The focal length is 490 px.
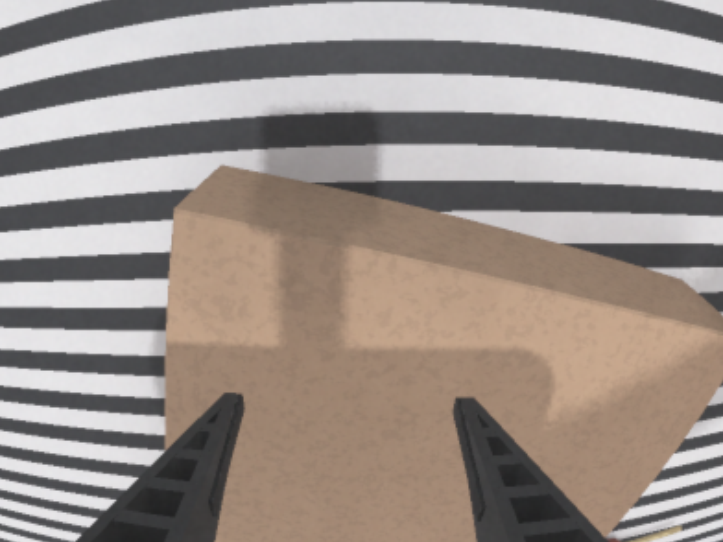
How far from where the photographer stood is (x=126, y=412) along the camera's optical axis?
0.185m

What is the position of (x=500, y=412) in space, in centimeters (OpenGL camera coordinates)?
(3.9, -3.9, -12.8)

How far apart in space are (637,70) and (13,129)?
8.12 inches

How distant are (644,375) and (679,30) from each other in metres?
0.110

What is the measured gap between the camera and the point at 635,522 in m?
0.230

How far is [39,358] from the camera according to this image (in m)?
0.173

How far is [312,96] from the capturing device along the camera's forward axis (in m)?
0.134

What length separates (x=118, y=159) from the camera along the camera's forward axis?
14.0 cm

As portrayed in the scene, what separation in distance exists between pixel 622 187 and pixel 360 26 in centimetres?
9.8

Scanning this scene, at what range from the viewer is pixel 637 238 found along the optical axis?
15.4 cm

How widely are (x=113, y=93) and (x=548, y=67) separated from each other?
13.2 centimetres

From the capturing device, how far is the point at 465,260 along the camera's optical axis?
0.116m

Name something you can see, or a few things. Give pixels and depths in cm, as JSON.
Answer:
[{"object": "box", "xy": [384, 371], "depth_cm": 12.2}]

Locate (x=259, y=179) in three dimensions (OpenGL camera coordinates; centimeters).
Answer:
(-2.9, 2.6, -13.6)

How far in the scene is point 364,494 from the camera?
14.3 cm
